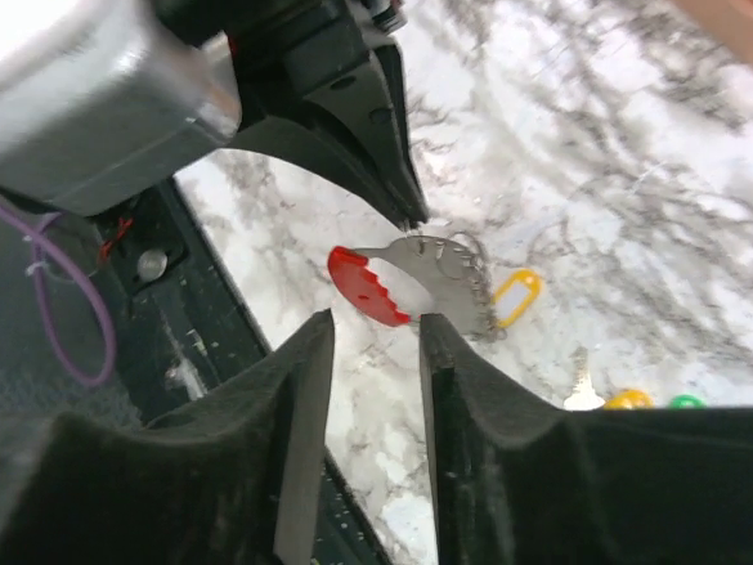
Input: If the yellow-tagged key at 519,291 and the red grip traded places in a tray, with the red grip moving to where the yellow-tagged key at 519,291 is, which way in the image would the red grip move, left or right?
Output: right
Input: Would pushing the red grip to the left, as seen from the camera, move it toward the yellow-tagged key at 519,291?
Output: no
